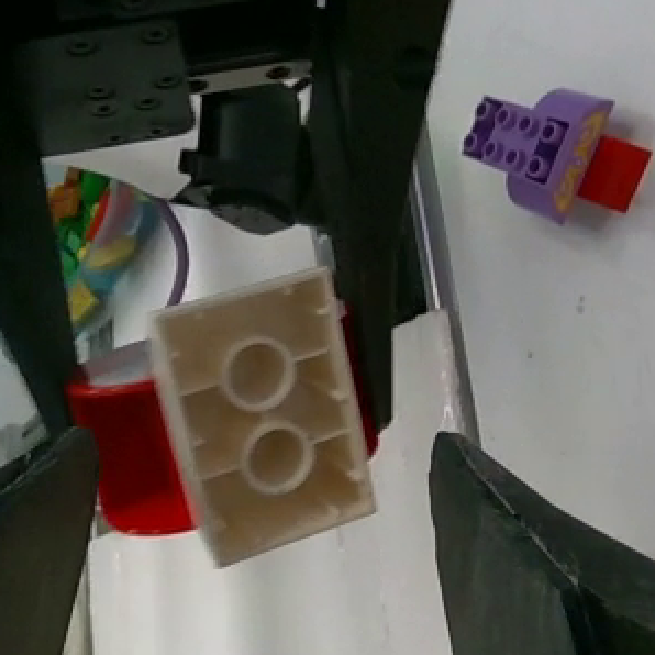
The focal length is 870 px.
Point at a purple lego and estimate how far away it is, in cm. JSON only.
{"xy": [541, 148], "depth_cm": 39.3}
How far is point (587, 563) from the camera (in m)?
0.086
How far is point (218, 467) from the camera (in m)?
0.153
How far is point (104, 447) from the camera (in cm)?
17.3
